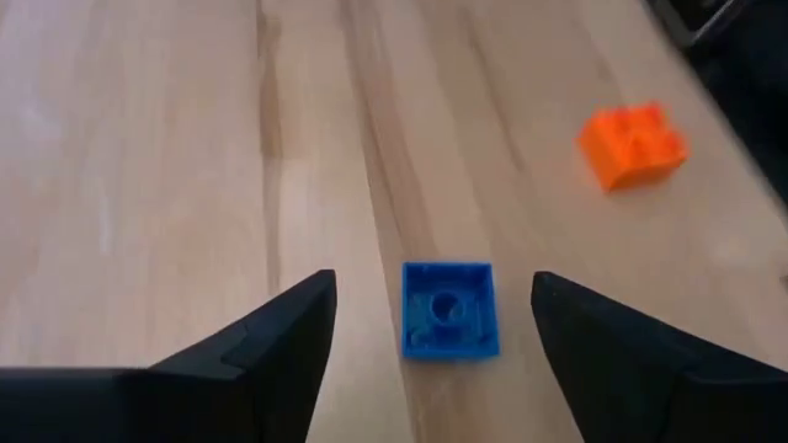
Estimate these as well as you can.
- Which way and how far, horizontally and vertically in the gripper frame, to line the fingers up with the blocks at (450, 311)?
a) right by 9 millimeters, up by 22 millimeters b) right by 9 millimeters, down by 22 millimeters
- b
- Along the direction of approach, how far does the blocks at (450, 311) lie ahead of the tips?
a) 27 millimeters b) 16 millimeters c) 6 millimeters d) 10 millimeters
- a
